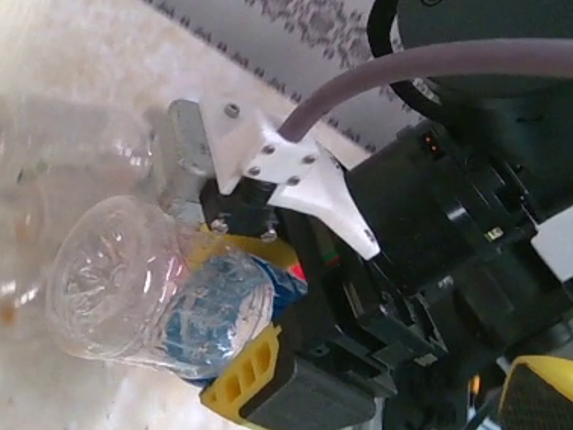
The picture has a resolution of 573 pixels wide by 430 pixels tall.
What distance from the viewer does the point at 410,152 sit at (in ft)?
0.77

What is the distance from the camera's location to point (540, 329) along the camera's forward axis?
0.45 meters

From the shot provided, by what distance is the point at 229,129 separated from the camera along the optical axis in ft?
0.63

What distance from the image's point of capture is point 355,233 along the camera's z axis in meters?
0.22

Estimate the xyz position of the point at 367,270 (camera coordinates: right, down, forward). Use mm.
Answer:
(28, 19, 220)

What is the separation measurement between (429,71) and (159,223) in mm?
135

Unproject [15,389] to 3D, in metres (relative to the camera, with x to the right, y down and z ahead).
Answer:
(-0.157, 0.103, 0.338)

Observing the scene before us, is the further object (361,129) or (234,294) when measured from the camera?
(361,129)

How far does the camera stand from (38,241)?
0.38 metres

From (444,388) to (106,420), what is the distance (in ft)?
0.92

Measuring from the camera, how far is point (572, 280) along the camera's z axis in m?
0.44

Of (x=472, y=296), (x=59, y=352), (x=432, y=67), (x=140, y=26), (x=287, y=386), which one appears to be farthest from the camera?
(x=140, y=26)

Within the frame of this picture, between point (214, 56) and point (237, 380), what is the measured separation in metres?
0.51

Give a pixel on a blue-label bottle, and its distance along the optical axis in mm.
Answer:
(159,303), 239 mm

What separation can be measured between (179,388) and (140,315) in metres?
0.18

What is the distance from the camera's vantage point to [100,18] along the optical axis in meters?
0.61

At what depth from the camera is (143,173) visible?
1.465ft

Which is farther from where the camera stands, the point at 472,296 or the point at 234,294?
the point at 472,296
